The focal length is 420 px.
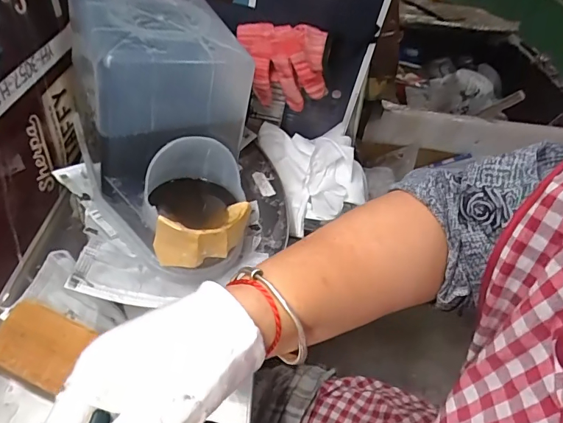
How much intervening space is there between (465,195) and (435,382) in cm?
111.9

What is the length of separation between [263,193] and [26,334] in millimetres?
256

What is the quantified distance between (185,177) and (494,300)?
0.277 m

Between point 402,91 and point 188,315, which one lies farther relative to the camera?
point 402,91

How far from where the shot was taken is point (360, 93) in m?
0.536

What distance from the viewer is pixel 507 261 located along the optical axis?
0.264 metres

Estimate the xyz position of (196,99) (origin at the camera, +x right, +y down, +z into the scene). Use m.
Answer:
(-0.074, -0.096, 0.361)

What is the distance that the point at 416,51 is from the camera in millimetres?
1592

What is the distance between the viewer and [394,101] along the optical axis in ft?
3.672

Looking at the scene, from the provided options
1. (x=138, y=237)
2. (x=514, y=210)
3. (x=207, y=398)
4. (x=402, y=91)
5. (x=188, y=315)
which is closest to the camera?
(x=207, y=398)

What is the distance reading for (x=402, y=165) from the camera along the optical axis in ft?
3.947

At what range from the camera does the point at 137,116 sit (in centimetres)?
34.4

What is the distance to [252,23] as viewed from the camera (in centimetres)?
46.8

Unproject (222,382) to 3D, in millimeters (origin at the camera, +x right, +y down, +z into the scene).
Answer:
(-27, 77, 189)

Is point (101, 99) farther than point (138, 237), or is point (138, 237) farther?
point (138, 237)

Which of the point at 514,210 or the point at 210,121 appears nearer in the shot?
the point at 514,210

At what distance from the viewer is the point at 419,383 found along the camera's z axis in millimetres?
1223

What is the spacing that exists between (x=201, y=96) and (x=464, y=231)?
9.33 inches

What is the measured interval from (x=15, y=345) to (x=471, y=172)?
38.0cm

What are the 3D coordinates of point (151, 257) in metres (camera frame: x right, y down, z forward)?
(-0.113, 0.040, 0.364)

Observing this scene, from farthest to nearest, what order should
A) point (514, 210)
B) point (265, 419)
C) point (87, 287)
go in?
point (265, 419)
point (87, 287)
point (514, 210)

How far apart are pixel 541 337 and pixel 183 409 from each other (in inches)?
7.61

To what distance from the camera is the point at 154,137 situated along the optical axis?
1.191ft
